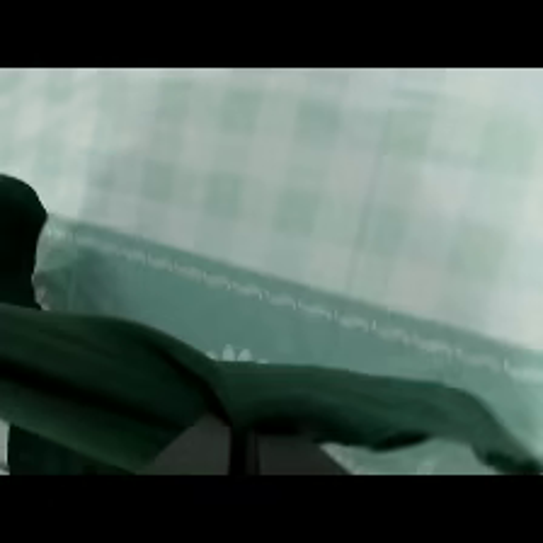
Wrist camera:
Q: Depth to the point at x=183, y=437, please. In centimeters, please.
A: 15.2
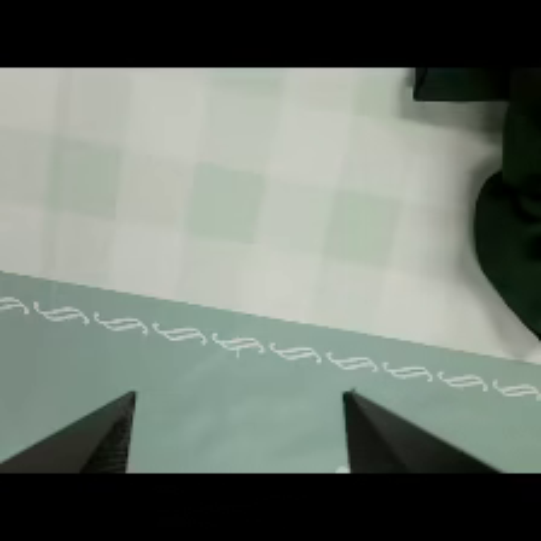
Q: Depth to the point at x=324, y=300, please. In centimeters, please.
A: 33.5
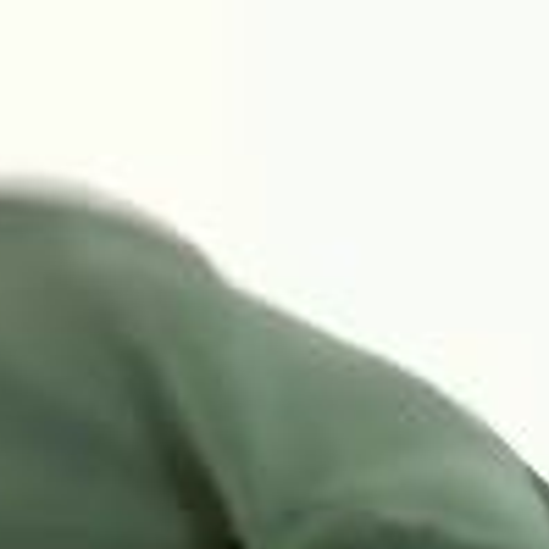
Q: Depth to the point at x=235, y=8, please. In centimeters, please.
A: 60.5
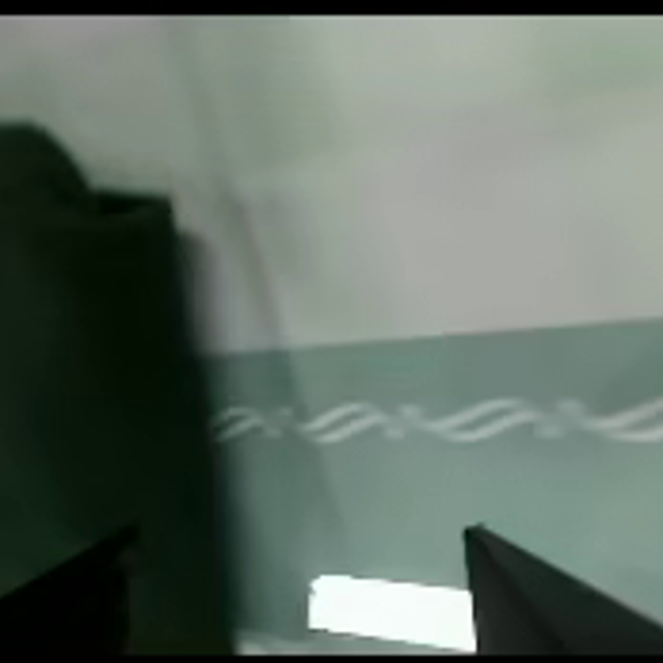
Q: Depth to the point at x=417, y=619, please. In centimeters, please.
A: 21.5
